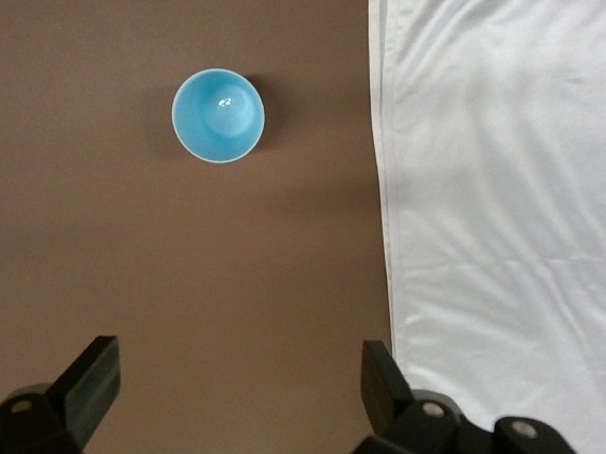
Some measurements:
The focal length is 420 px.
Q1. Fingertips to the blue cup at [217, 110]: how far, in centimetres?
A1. 30cm.

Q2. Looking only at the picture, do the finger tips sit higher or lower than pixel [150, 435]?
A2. Higher.

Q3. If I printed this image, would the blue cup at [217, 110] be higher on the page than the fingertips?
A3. Yes.

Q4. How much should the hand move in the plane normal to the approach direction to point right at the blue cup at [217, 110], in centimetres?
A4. Left 4cm, then up 13cm.

